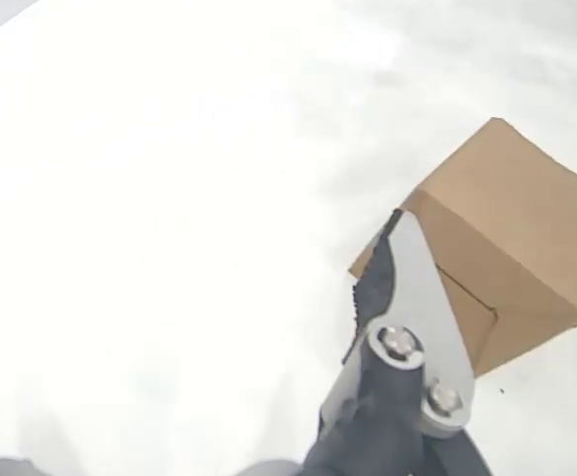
nearest pick (the carton located at (514,257), point (168,44)): the carton located at (514,257)
point (536,185) depth estimate: 10.1 in
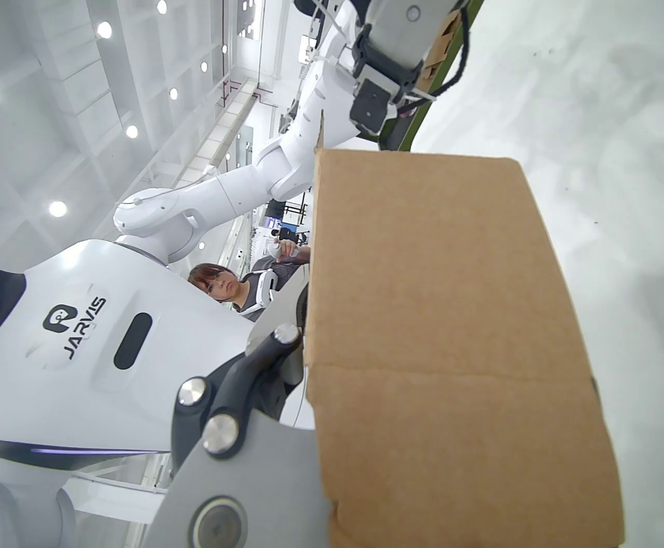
nearest pick (the carton located at (447,322), point (482,177)): the carton located at (447,322)
point (216,140) depth estimate: 227.5 in
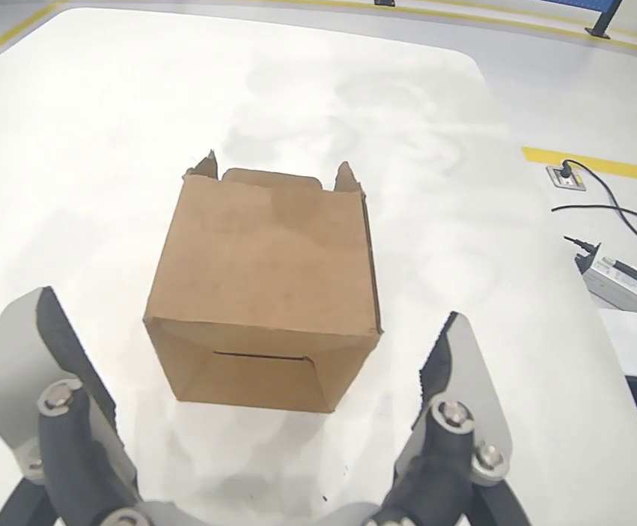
nearest pick (point (5,483), point (417,0)): point (5,483)
the tucked panel located at (253,354) depth estimate: 5.2 in
